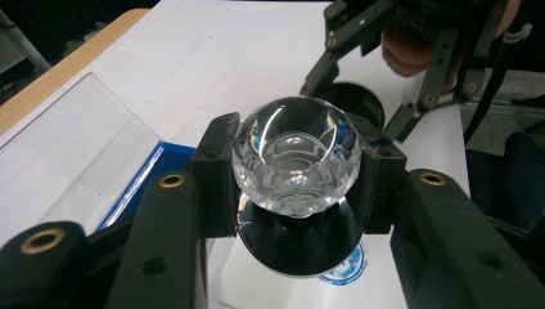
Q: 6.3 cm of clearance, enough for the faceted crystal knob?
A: yes
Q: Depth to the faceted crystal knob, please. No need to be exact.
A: 10 cm
